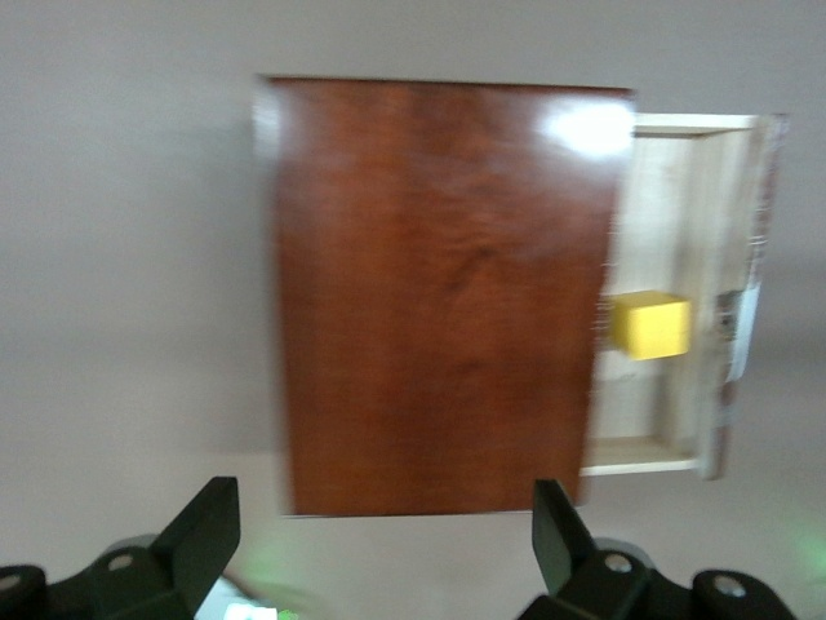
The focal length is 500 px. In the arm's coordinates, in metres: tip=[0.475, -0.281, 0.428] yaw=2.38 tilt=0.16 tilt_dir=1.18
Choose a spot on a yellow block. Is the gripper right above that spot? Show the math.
Yellow block: at (649, 319)
Where the gripper would land: (386, 329)
Offset right in the image ~ 0.232 m
Offset up in the image ~ -0.011 m
Image right, in the arm's axes = (cos(yaw), sin(yaw)) = (cos(2.38), sin(2.38)) = (-0.724, 0.690)
Image up, in the arm's axes = (-sin(yaw), cos(yaw)) = (-0.690, -0.724)
Move = offset right * image right + offset up * image up = 0.232 * (-0.724, 0.690) + (-0.011) * (-0.690, -0.724) = (-0.160, 0.168) m
Goal = tip + move = (0.475, -0.281) + (-0.160, 0.168) = (0.315, -0.113) m
Distance to move = sqrt((-0.160)**2 + 0.168**2) = 0.232 m
Lined up (within 0.02 m)? 0.232 >= 0.02, so no
